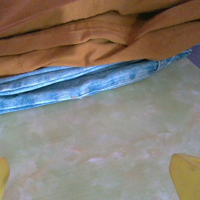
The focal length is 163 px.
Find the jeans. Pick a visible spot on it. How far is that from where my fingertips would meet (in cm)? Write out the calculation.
Where the fingertips would meet: pixel (89, 163), depth ≈ 9.3 cm
Jeans: pixel (56, 87), depth ≈ 20.8 cm
Ahead = object depth - fingertip depth = 20.8 - 9.3 = 11.5 cm
Right of the fingertips ≈ -4.0 cm
Down from the fingertips ≈ -5.3 cm
Total distance = sqrt(ahead^2 + right^2 + down^2) = sqrt(11.5^2 + (-4.0)^2 + (-5.3)^2) = 13.3 cm
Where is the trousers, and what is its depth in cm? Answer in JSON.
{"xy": [77, 33], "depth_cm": 19.6}
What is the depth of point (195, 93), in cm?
22.8
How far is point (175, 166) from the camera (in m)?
0.088
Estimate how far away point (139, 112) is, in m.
0.207
